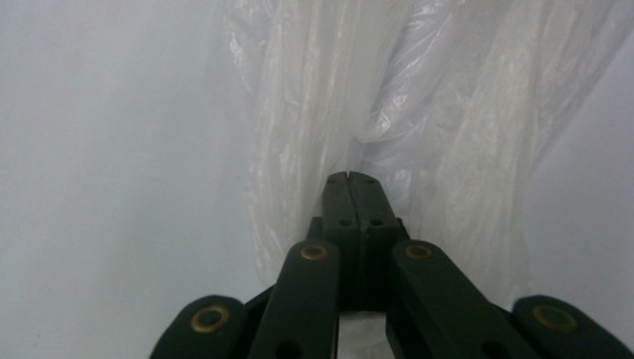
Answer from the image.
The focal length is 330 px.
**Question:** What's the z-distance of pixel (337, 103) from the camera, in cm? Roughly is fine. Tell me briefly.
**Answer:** 11cm from the camera.

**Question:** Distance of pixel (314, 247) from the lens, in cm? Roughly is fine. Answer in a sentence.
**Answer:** Its depth is about 7cm.

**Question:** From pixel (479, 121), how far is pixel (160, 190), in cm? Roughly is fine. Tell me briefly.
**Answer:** Somewhere around 12cm.

